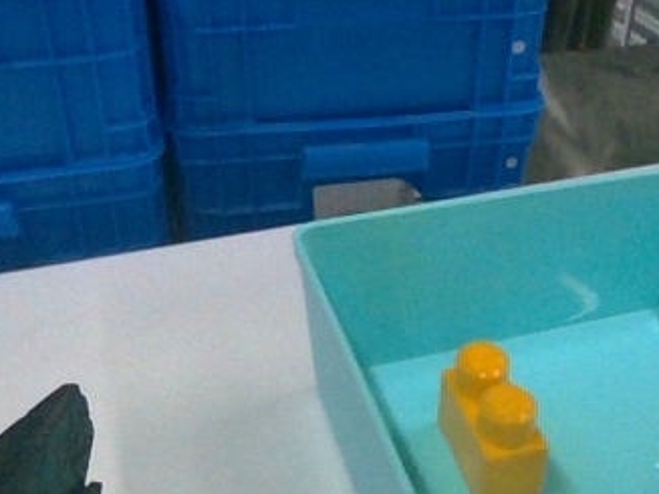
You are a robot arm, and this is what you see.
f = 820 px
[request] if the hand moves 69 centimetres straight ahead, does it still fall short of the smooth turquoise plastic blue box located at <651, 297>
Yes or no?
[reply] No.
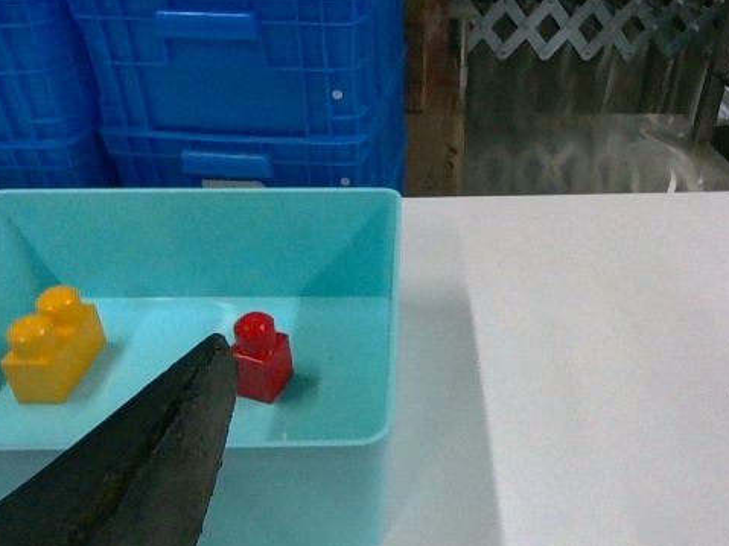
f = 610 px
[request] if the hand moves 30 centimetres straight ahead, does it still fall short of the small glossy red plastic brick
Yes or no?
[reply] No.
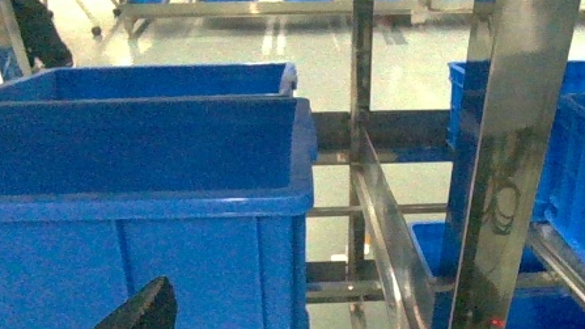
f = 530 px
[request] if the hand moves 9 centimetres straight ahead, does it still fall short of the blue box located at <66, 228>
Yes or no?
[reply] Yes.
